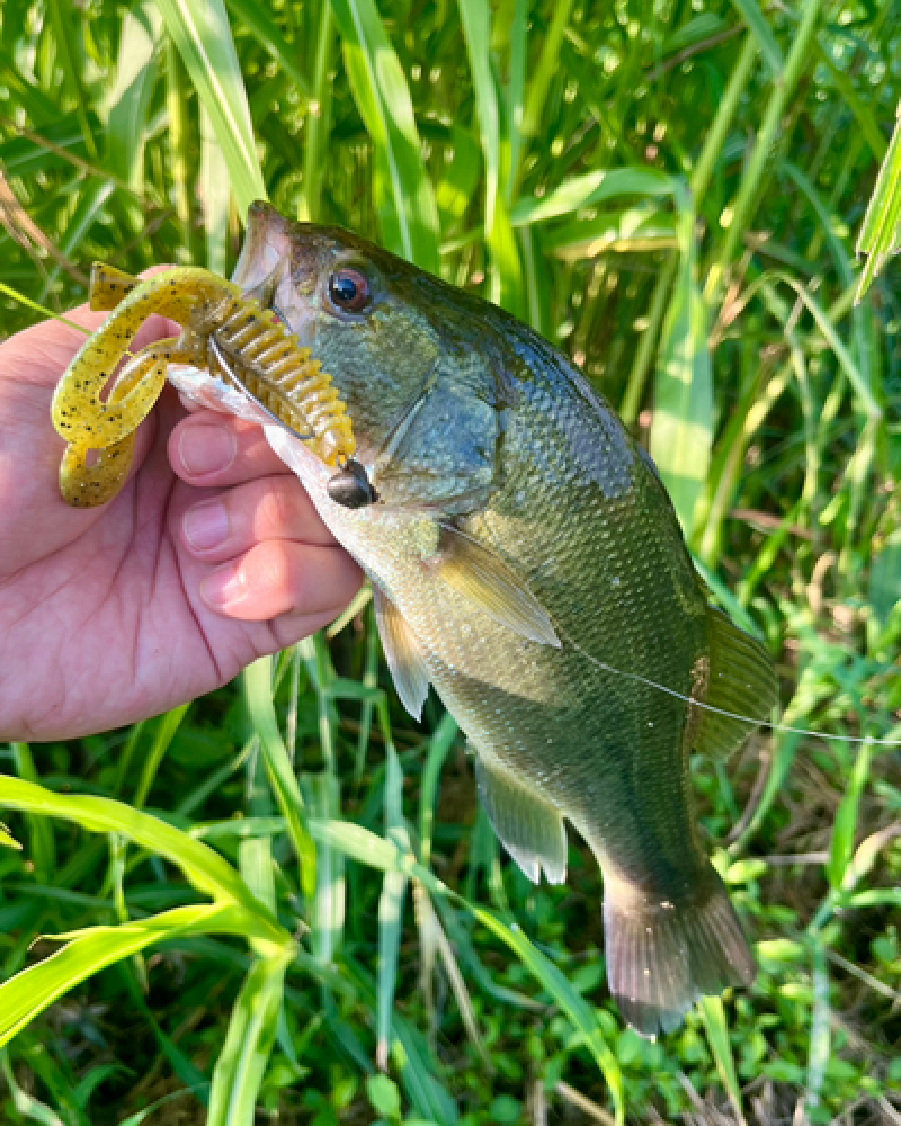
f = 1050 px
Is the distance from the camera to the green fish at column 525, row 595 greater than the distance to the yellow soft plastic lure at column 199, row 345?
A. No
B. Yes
B
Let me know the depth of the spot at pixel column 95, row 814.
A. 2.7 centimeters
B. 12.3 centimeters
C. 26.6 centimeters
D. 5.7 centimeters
C
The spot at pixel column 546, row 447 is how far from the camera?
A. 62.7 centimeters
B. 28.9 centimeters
B
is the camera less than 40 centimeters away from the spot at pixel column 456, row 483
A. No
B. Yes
B
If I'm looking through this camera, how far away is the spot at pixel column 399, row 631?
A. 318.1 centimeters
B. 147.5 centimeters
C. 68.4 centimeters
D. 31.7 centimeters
D
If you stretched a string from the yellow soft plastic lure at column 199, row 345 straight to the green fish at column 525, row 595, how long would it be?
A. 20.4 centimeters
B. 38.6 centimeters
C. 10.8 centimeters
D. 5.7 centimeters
C
